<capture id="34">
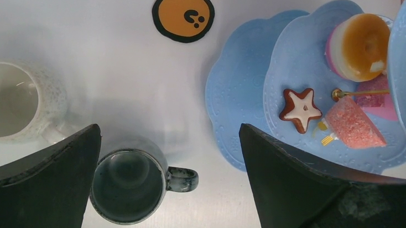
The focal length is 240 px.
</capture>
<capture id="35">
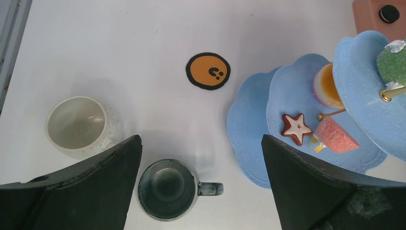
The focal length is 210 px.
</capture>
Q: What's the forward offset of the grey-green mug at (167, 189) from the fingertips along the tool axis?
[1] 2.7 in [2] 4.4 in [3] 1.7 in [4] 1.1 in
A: 3
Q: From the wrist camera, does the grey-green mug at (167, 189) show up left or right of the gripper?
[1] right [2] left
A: 2
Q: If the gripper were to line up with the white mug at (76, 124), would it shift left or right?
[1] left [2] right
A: 1
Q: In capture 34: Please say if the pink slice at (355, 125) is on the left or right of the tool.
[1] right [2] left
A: 1
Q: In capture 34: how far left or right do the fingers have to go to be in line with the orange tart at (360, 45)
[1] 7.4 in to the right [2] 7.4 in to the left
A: 1
